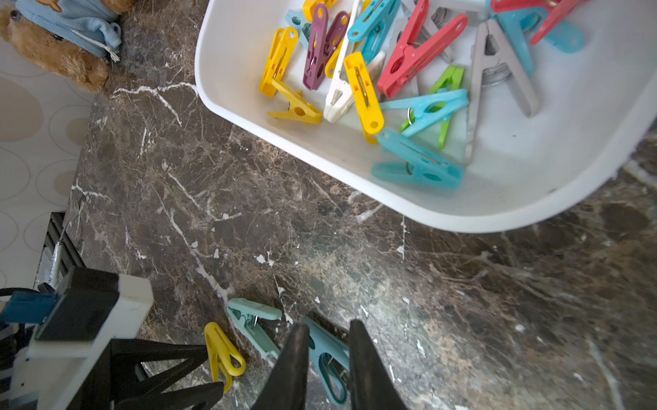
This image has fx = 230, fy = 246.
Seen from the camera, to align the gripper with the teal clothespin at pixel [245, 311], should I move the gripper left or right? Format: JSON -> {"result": "left"}
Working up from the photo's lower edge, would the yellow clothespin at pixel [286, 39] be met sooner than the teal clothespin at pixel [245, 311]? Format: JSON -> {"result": "no"}
